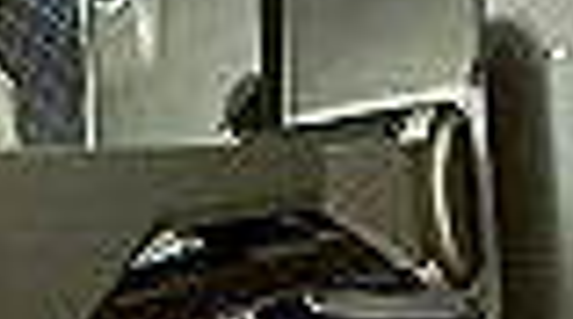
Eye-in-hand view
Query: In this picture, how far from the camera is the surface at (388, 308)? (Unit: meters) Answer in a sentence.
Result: Measured from the camera, the surface at (388, 308) is 0.489 m away.
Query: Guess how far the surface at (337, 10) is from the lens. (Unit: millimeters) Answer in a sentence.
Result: The range from the camera to the surface at (337, 10) is 571 mm.
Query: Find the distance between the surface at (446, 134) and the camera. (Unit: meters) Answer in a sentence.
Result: The surface at (446, 134) has a depth from the camera of 0.398 m.
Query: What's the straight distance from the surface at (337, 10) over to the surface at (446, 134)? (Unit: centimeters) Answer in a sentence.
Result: The 3D distance between the surface at (337, 10) and the surface at (446, 134) comes to 21.3 cm.
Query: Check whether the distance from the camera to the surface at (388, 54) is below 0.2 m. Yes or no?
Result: No
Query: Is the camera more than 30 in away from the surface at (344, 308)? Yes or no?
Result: No
